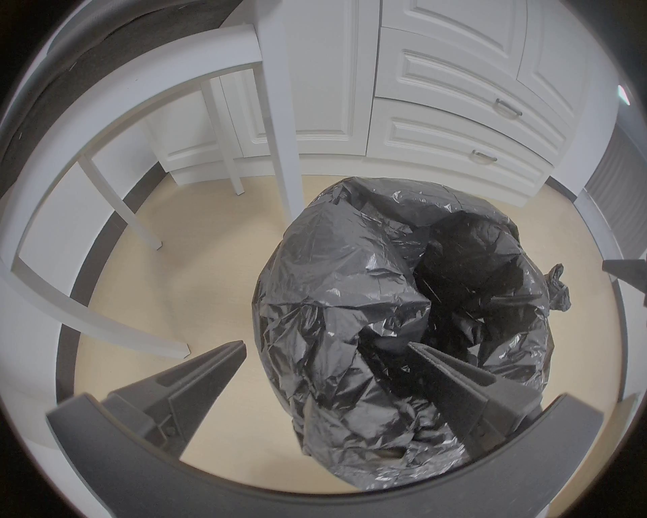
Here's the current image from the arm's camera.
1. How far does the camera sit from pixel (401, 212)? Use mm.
Roughly 137 mm.
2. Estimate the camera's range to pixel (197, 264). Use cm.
Roughly 39.6 cm.
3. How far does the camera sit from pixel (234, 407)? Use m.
Roughly 0.236 m.
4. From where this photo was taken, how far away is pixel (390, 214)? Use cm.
Roughly 14.1 cm.
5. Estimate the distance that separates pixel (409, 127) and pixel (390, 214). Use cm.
Roughly 45.1 cm.
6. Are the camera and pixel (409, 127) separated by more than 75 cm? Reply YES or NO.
NO.
